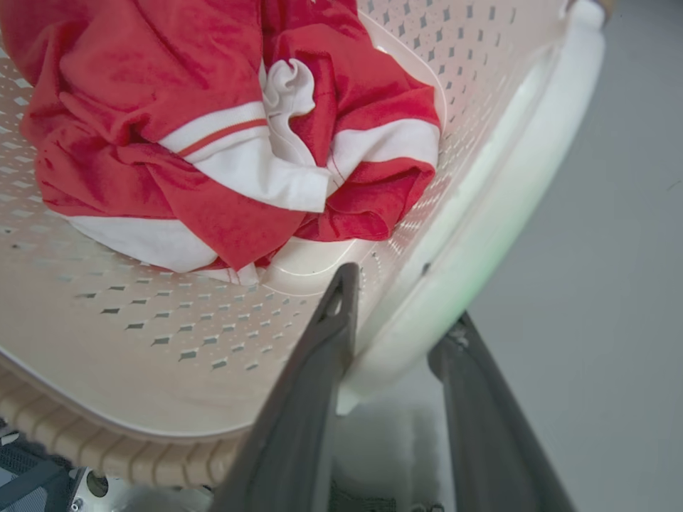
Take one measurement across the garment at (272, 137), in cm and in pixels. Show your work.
Real size ≈ 24.5 cm
Endpoints: (27, 137), (438, 137)
Size in the image = 438 - 27 = 411 px
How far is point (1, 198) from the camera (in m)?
0.170
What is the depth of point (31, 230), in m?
0.170
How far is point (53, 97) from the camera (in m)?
0.195
